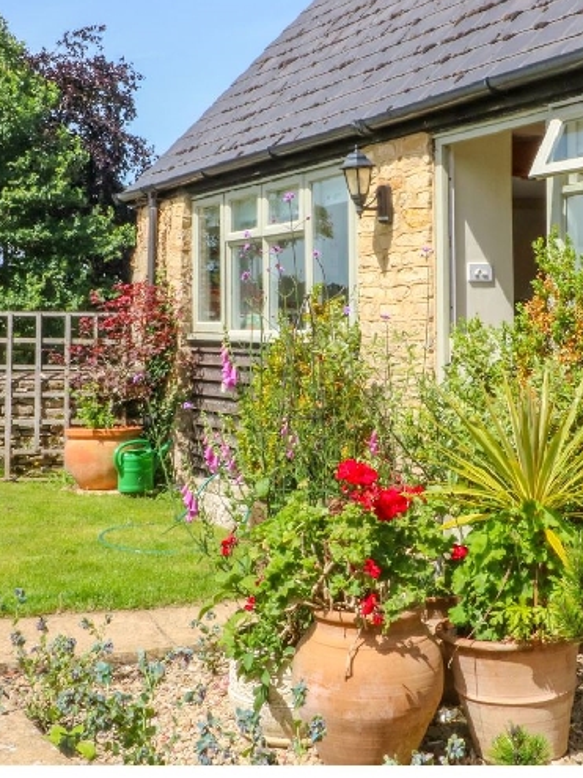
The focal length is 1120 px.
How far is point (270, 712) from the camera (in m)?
3.933
